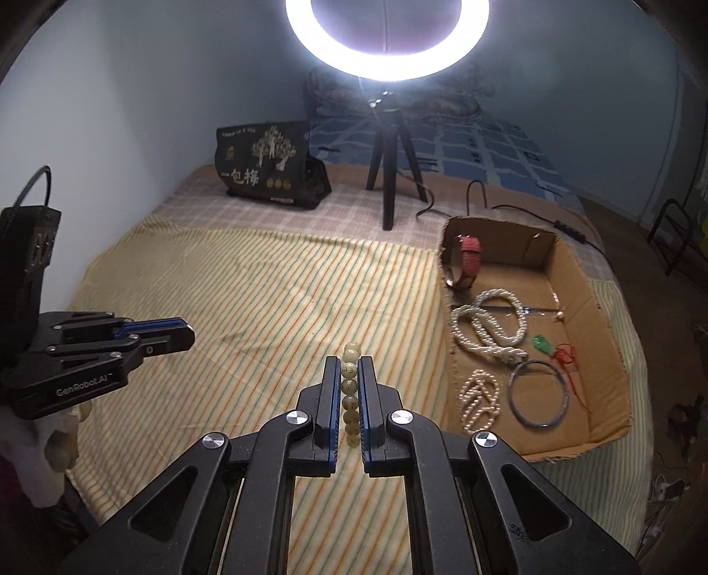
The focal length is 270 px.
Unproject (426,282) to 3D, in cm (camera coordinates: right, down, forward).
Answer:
(9.1, -1.4, 30.7)

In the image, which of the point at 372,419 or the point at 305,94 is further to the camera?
the point at 305,94

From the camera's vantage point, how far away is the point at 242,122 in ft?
2.303

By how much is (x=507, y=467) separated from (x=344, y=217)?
398 mm

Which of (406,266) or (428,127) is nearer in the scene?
(406,266)

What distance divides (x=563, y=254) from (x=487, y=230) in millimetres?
106

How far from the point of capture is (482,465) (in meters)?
0.054

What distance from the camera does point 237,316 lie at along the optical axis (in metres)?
0.292

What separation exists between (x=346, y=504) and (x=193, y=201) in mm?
602

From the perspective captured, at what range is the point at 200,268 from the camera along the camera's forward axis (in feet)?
1.157

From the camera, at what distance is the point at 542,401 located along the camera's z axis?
19.2 centimetres

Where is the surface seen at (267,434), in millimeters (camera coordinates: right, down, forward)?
(-24, 41, 70)

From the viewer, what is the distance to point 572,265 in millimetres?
238

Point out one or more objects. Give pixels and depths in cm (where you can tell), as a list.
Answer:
- black tripod (390, 177): 36.4 cm
- black printed bag (266, 164): 41.2 cm
- pearl rope necklace (491, 327)
- cream bead bracelet (350, 385)
- red watch (467, 261): 25.0 cm
- dark bangle (538, 394)

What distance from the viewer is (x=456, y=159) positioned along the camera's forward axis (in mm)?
617

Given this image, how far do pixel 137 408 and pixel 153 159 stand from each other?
0.558 meters

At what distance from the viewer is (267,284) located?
1.062 feet

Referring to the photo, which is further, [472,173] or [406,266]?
[472,173]
